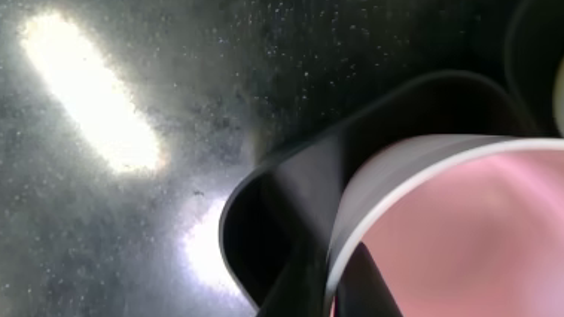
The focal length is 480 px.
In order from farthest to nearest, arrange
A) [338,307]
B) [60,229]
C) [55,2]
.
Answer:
[60,229] > [55,2] > [338,307]

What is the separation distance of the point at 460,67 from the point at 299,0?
6.1 centimetres

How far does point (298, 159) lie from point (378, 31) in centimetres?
5.2

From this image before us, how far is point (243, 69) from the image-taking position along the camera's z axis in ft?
0.527

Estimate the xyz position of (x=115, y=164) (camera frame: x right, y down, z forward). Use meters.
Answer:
(-0.057, 0.002, 0.168)

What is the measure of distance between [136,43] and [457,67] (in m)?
0.109

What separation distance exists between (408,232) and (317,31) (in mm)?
73

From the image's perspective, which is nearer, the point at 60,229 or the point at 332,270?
the point at 332,270

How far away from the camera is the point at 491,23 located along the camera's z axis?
16.1cm

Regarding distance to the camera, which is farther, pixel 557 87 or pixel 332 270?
pixel 557 87

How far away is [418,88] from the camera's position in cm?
16.4

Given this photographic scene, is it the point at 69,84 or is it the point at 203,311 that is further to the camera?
the point at 203,311

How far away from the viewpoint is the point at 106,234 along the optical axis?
175 mm

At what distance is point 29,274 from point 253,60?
0.110 m

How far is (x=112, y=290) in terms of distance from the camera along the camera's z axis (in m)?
0.181

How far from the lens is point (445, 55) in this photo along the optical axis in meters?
0.163

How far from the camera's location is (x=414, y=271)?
0.159 meters

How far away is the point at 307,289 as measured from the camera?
0.083m

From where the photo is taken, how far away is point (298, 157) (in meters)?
0.168

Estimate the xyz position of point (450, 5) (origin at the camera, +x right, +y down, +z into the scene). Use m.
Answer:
(0.057, -0.052, 0.158)

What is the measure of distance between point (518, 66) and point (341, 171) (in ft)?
0.239

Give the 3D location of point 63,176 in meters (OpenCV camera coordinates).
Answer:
(-0.074, 0.006, 0.168)

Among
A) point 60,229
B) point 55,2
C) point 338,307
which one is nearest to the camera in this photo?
point 338,307
